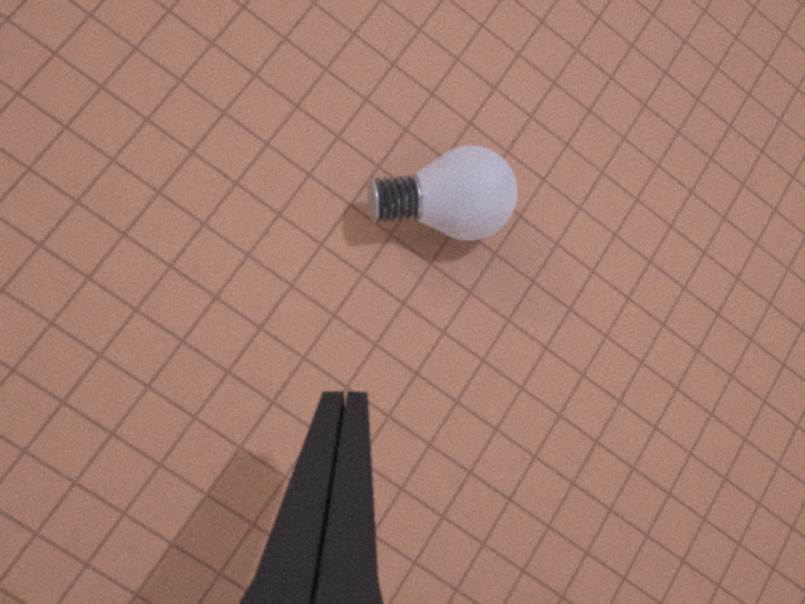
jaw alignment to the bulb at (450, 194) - 2.2 centimeters right, 2.4 centimeters up.
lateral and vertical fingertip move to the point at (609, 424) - 7.1 centimeters right, 4.3 centimeters down.
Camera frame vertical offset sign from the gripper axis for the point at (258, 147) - Up.
